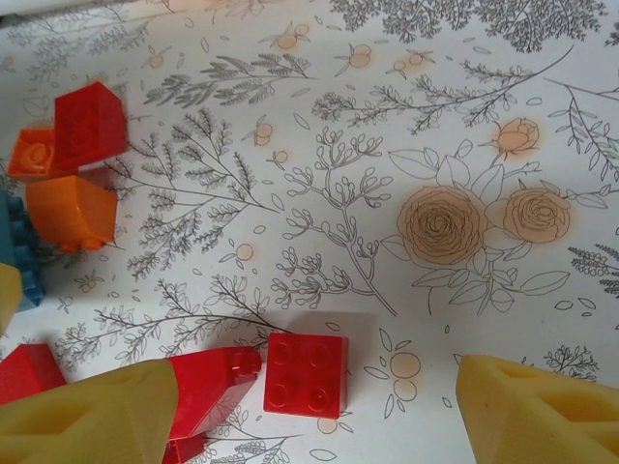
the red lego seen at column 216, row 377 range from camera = 149 mm
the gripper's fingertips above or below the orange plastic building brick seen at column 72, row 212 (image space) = Below
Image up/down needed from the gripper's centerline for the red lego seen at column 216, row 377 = Down
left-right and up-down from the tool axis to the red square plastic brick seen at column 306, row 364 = Left 3 mm; down 42 mm
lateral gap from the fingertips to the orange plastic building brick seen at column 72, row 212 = Left 125 mm
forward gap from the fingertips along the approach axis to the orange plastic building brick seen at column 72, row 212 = 112 mm
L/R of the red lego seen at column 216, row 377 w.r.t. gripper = Left
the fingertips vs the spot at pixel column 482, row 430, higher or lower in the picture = Higher
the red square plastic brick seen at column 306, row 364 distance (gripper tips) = 62 mm
